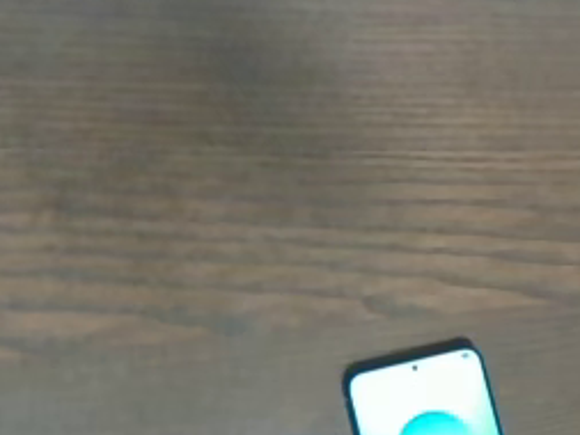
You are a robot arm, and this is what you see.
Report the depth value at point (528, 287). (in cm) roughly 40 centimeters
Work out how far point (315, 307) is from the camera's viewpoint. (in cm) roughly 38 centimeters
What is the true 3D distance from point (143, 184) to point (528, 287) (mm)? roughly 214 millimeters
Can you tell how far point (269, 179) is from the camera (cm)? roughly 40 centimeters
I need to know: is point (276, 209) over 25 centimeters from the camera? yes
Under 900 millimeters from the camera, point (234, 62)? yes
